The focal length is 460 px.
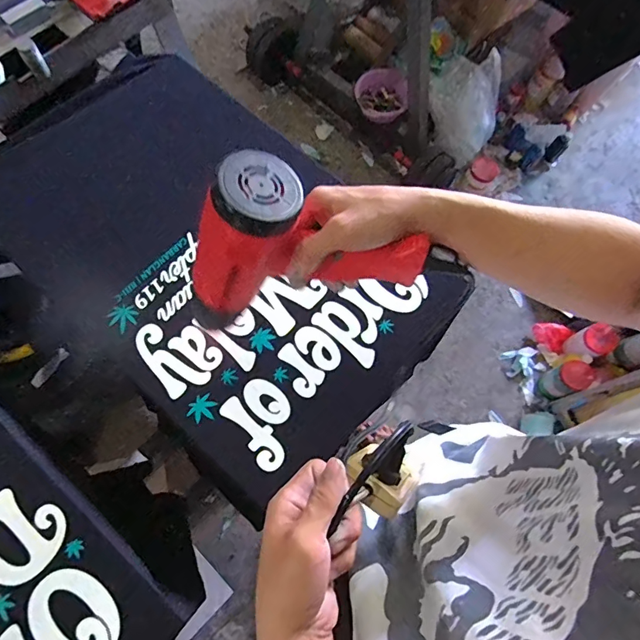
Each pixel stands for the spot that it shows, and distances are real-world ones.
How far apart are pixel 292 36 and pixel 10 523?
1.809 meters

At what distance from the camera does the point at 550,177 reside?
178.0cm

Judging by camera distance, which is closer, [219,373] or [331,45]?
[219,373]

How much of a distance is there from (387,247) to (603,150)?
80.63 inches

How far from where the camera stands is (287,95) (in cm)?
188.2

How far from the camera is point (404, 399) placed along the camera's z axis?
148.5 cm

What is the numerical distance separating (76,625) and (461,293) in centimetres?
59.5

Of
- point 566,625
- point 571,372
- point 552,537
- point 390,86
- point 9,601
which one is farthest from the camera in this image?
point 390,86

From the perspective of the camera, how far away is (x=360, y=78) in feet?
5.592

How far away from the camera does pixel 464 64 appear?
1.533m

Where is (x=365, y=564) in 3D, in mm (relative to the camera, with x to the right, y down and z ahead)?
(44, 239, 439)

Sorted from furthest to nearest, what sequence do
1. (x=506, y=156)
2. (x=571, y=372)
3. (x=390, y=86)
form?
(x=506, y=156) → (x=390, y=86) → (x=571, y=372)

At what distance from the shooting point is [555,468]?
32.2cm

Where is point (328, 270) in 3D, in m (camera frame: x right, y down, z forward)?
(0.008, -0.045, 0.420)

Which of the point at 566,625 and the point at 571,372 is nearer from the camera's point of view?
the point at 566,625

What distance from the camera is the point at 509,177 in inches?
68.26

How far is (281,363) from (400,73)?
4.406 ft

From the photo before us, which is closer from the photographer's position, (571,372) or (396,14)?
(571,372)

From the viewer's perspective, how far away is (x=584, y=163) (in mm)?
1884

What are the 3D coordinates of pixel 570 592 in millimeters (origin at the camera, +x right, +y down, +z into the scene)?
(137, 149, 245)

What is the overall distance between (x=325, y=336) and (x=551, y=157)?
1.630 m

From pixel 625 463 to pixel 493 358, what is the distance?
1366 millimetres

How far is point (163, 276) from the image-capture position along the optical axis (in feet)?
2.041
